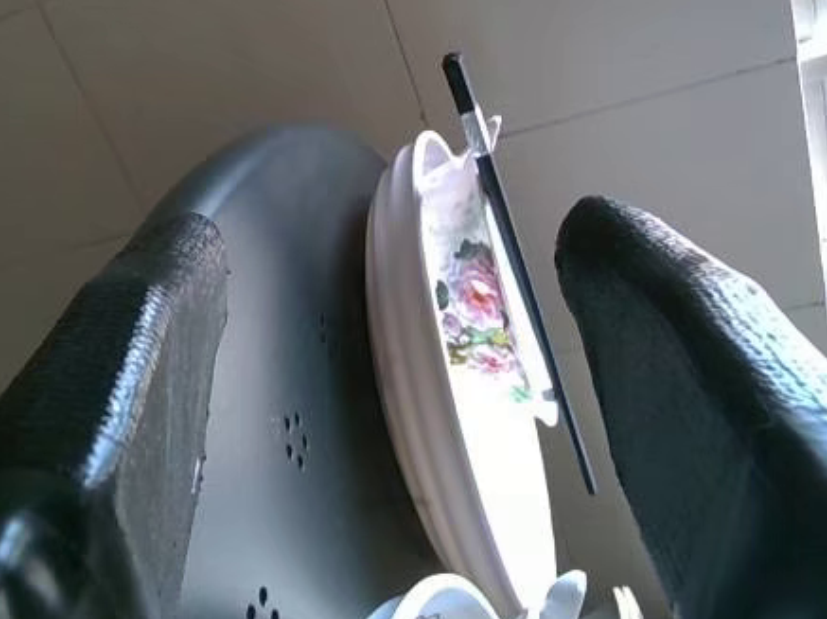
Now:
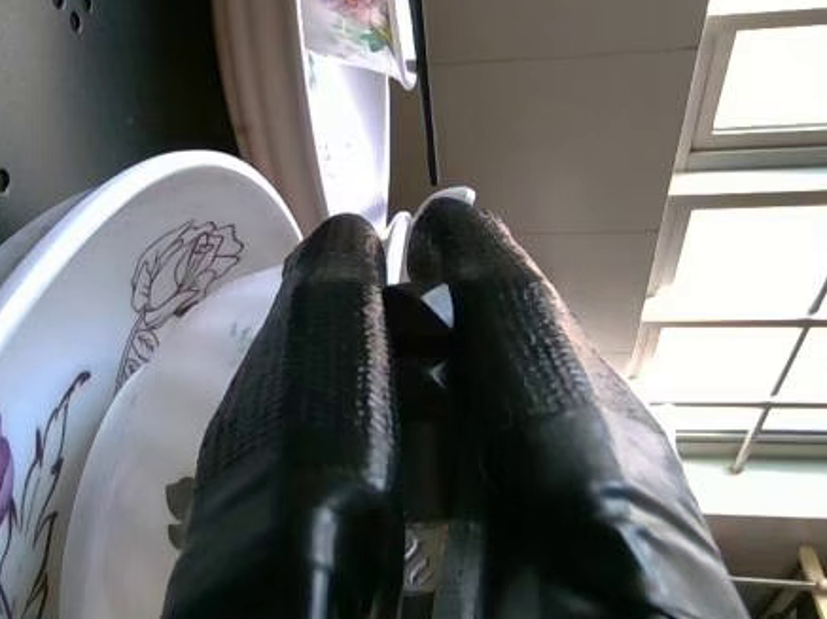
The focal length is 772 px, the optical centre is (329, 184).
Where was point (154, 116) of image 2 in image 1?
[355, 513]
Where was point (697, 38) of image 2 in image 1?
[822, 300]
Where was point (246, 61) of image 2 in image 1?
[419, 448]
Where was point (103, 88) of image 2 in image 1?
[321, 506]
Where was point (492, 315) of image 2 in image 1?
on the gripper
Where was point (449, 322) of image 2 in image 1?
on the gripper
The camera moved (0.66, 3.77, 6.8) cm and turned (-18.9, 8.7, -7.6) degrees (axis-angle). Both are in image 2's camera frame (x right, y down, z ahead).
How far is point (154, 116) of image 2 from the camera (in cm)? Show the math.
Match in image 1: (355, 513)
Lens distortion: small
Corrected for the turn = (355, 513) rotated by (18.9, -8.7, 7.6) degrees = (215, 235)
Shift in y = 235 - 116 = 119 px
Pixels from centre = 235 - 184 = 51 px
Depth = (focal length · move down - pixels from centre · move ahead) / shift = (772 · 3.77 - 51 · 6.8) / 119 = (2910.44 - 346.8) / 119 = 2563.64 / 119 = 21.5 cm
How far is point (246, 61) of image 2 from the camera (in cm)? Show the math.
Match in image 1: (419, 448)
Lens distortion: small
Corrected for the turn = (419, 448) rotated by (18.9, -8.7, 7.6) degrees = (282, 185)
Shift in y = 185 - 61 = 124 px
Pixels from centre = 185 - 184 = 1 px
Depth = (focal length · move down - pixels from centre · move ahead) / shift = (772 · 3.77 - 1 · 6.8) / 124 = (2910.44 - 6.8) / 124 = 2903.64 / 124 = 23.4 cm
